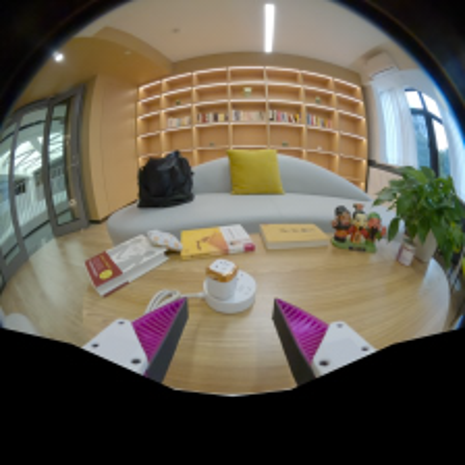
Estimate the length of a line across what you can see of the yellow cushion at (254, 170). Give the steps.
Physical span: about 34.5 cm
Edges: (230, 172), (276, 170)
Span in pixels = sqrt((276 - 230)^2 + (172 - 170)^2) = 46 px
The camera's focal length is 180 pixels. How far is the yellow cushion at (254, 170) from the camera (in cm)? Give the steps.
Distance = focal length * physical span / span in pixels = 180 * 34.5 / 46 = 135.0 cm
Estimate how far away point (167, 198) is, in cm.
104.4
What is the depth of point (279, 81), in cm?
199.0
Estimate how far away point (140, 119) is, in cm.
229.9
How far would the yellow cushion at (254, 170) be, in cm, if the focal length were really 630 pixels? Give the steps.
Distance = focal length * physical span / span in pixels = 630 * 34.5 / 46 = 472.5 cm
